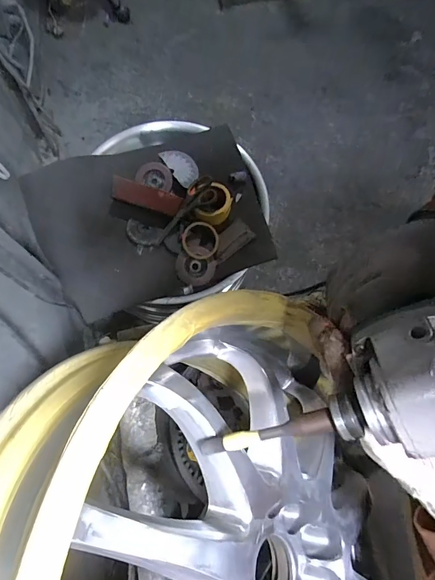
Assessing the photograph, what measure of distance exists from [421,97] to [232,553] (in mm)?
1669

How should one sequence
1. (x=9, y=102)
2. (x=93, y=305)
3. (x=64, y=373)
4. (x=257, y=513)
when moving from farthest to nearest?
(x=9, y=102) > (x=93, y=305) > (x=64, y=373) > (x=257, y=513)

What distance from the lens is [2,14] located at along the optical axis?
0.911 meters

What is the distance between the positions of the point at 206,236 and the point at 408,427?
2.264 ft

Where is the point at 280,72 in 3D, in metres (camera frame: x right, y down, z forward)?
(0.215, -0.781, 1.341)

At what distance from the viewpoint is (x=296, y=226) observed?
131.9 cm

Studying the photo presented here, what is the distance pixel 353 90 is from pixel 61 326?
134.2 cm

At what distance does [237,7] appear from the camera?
1522 millimetres

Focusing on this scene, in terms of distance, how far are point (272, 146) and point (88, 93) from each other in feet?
2.459

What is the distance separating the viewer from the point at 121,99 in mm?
1396

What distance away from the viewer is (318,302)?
0.530m

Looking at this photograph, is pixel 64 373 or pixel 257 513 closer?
pixel 257 513

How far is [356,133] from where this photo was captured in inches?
55.72

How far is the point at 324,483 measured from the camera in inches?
14.57

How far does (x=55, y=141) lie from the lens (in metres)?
1.277

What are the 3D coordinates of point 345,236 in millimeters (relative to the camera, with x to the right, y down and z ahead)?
(434, -185, 1327)

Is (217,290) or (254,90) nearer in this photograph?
(217,290)

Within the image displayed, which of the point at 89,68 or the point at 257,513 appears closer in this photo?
the point at 257,513

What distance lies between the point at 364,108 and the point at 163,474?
146.5 centimetres

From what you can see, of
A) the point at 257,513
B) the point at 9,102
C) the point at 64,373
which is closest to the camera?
the point at 257,513

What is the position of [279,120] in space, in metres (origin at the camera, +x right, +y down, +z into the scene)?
(0.218, -0.627, 1.380)

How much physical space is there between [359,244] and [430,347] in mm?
1183

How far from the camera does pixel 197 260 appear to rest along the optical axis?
862mm
